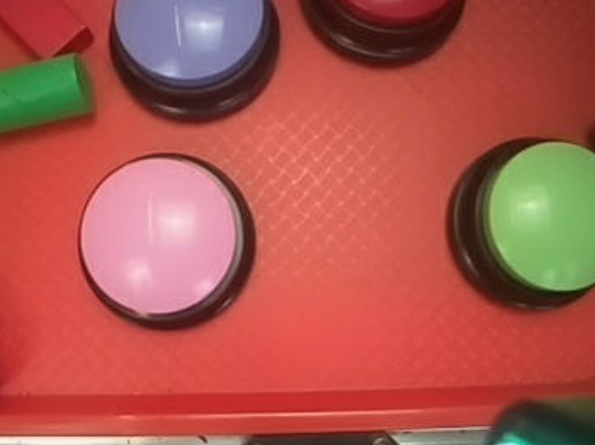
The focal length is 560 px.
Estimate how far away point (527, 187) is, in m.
0.250
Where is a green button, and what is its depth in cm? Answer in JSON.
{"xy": [548, 219], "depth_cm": 24.9}
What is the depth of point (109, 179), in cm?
25.0
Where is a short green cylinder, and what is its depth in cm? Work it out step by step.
Location: (24, 97)
Endpoints: (16, 66), (31, 127)
Size in pixels = sqrt((31 - 16)^2 + (127 - 66)^2) = 63 px
Physical size: about 2.9 cm
Distance = focal length * physical size / size in pixels = 560 * 2.9 / 63 = 25.8 cm
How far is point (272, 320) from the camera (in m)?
0.280
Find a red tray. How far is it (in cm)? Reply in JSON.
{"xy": [322, 369], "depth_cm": 28.0}
